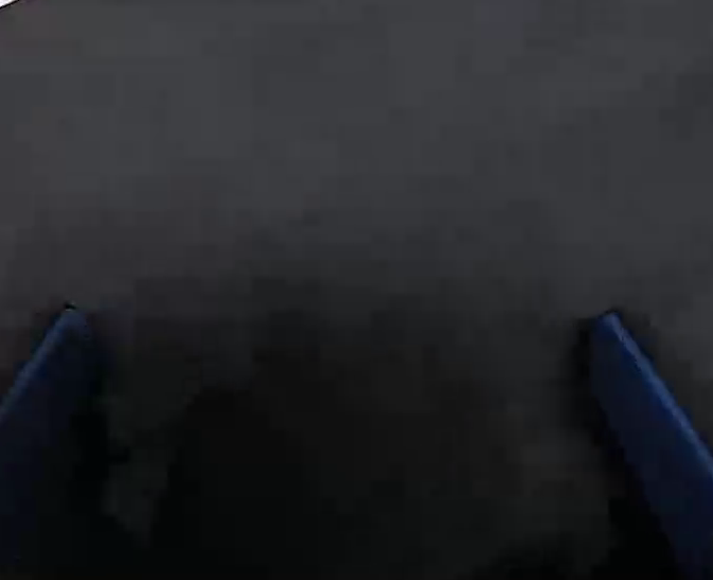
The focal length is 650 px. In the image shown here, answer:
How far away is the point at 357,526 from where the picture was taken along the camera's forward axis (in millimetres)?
123

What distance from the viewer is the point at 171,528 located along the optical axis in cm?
12.5

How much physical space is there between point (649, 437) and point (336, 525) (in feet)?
0.198

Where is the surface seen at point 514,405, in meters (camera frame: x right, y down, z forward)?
(0.031, 0.024, 0.127)

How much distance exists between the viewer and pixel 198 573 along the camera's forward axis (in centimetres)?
12.1

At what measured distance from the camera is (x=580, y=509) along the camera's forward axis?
119mm

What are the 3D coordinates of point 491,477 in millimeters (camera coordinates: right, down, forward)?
(26, 38, 123)

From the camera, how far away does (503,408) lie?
12.8 centimetres

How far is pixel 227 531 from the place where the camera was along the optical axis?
0.124 m

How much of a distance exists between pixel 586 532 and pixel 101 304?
0.114 meters

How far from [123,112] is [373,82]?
0.216ft

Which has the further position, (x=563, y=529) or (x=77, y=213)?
(x=77, y=213)

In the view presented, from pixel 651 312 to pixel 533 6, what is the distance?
0.279 ft

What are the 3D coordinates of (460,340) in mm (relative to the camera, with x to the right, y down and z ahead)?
(21, 11, 133)

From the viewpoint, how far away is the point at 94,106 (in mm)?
159

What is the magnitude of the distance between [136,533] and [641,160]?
0.138 m

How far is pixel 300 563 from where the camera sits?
121 millimetres

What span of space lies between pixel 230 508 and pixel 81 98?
0.371 ft

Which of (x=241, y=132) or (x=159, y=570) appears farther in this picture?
(x=241, y=132)

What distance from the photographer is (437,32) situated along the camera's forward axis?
0.156 metres

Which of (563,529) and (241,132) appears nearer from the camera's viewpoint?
(563,529)
